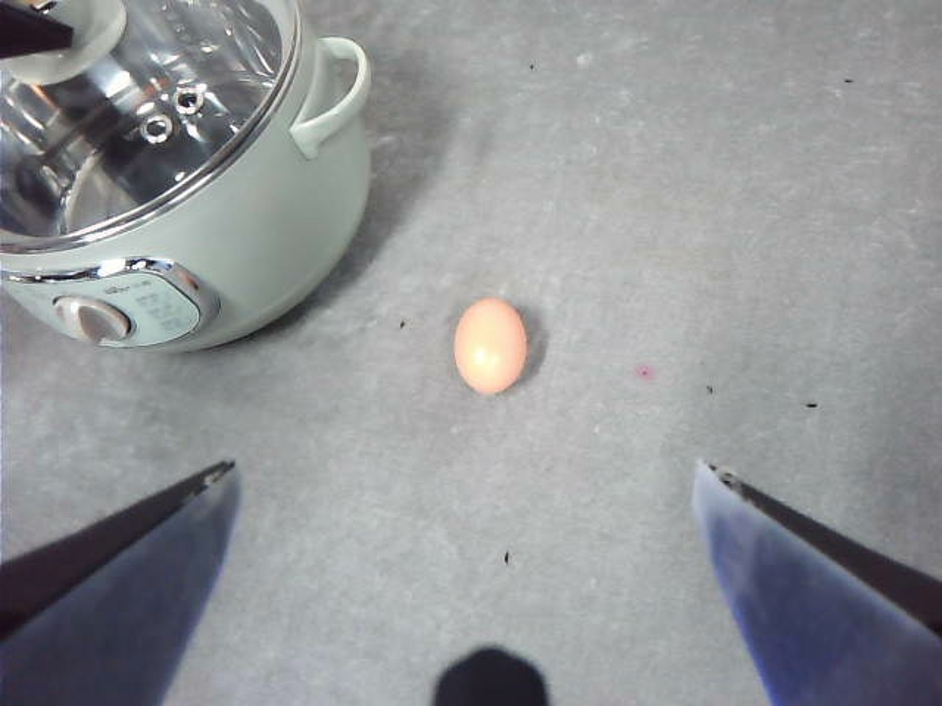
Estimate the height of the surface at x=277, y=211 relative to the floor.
9.2 cm
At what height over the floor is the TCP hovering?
23.5 cm
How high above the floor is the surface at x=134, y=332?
6.8 cm
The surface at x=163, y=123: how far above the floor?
7.5 cm
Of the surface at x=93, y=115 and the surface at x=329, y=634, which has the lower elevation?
the surface at x=329, y=634
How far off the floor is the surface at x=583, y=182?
0.0 cm
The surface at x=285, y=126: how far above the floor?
12.3 cm
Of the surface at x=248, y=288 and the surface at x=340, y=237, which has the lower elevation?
the surface at x=340, y=237
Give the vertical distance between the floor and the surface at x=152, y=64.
10.4 cm
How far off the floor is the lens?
36.4 cm
